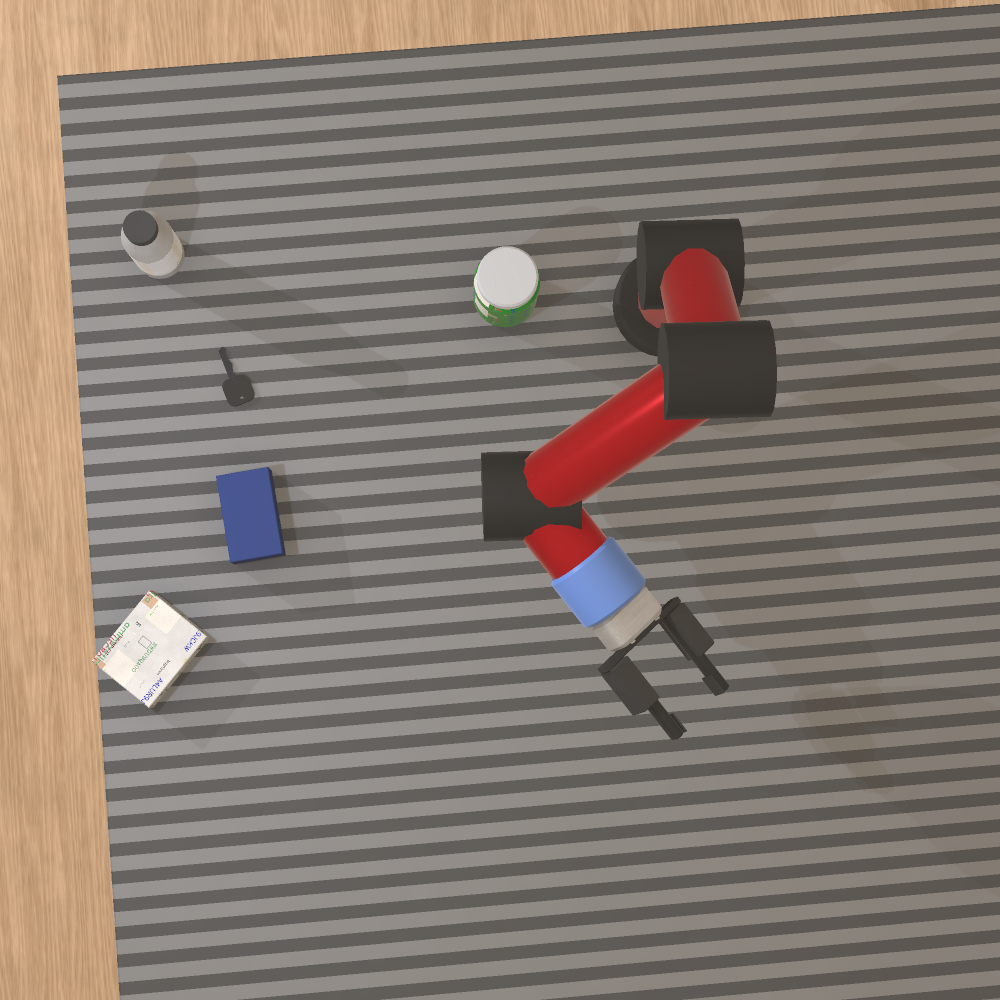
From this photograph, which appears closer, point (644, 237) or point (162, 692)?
point (644, 237)

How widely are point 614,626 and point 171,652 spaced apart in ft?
1.406

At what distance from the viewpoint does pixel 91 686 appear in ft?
7.890

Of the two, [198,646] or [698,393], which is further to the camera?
[198,646]

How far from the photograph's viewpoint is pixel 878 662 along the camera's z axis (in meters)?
1.752

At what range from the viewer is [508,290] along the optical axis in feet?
5.496

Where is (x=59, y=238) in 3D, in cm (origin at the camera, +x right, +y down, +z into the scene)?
(-59.0, -35.0, 245.5)

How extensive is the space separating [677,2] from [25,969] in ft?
5.093

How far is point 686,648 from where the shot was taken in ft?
5.292

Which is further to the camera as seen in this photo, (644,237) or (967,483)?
(967,483)

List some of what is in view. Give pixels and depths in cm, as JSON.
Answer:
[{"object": "jar", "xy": [506, 286], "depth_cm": 167.5}, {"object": "block", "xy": [250, 515], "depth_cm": 171.2}]

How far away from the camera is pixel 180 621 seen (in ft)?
5.613

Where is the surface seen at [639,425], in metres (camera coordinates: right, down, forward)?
(0.112, -0.060, 1.471)

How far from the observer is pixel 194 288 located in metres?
1.766

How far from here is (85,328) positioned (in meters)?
1.760

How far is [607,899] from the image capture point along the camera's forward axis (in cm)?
172.6

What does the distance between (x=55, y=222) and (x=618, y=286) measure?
1.019m

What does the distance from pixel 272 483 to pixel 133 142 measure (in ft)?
1.188
